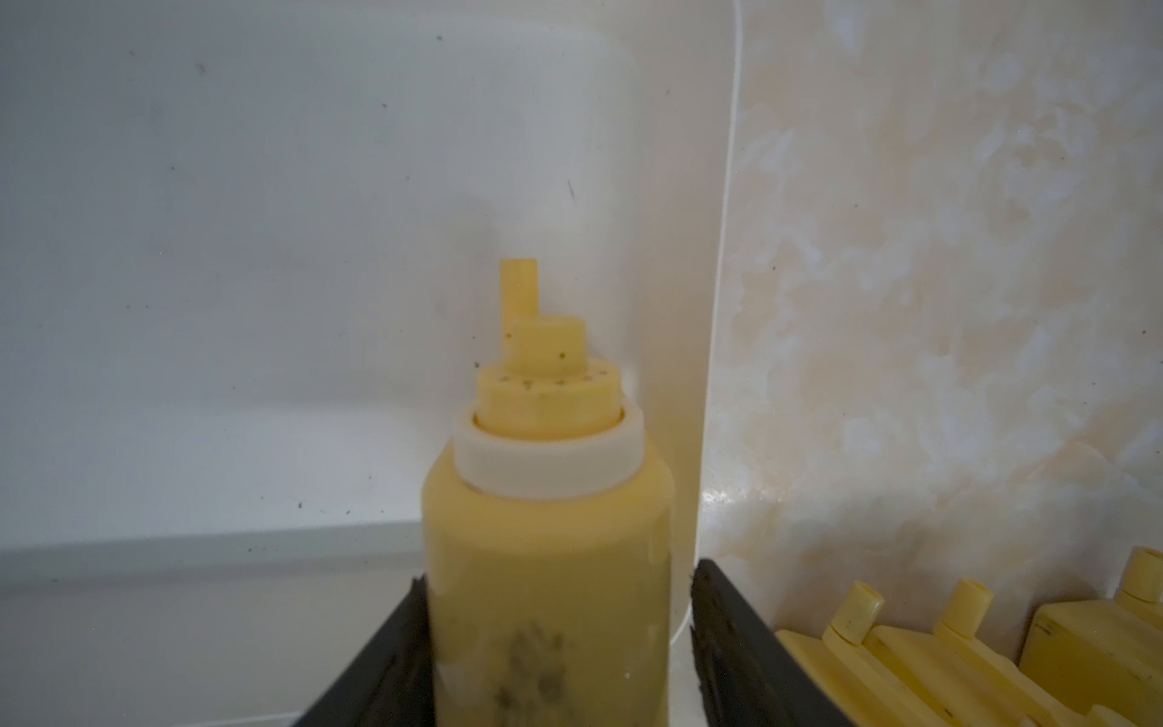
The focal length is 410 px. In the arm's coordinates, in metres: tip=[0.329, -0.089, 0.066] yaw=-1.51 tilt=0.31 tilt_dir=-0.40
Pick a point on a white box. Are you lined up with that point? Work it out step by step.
White box: at (251, 188)
Spot straight below the gripper: (555, 471)
Offset right in the picture ~ -0.086 m
Offset up in the picture ~ 0.089 m
Picture right, in the arm's axes = (cos(yaw), sin(yaw)) = (cos(-1.51), sin(-1.51)) = (0.061, -0.998)
Picture up, in the arm's axes = (-sin(yaw), cos(yaw)) = (0.998, 0.061)
Move = offset right * picture right + offset up * picture up = -0.086 * (0.061, -0.998) + 0.089 * (0.998, 0.061) = (0.084, 0.091) m
Target = tip + move = (0.329, -0.089) + (0.084, 0.091) = (0.413, 0.002) m
Distance to move = sqrt(0.084**2 + 0.091**2) = 0.124 m
Lined up (within 0.02 m)? 0.124 >= 0.02, so no
